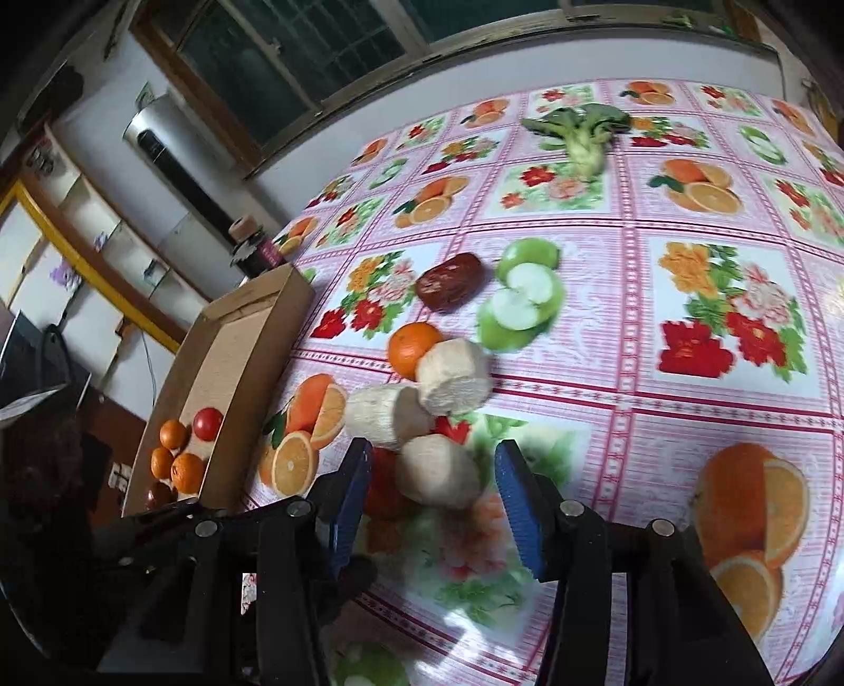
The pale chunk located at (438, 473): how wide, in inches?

1.3 in

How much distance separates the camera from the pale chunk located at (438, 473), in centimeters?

11.2 cm

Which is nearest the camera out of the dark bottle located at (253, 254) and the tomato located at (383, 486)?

the tomato

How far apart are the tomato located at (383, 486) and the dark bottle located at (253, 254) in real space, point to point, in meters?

0.333 m

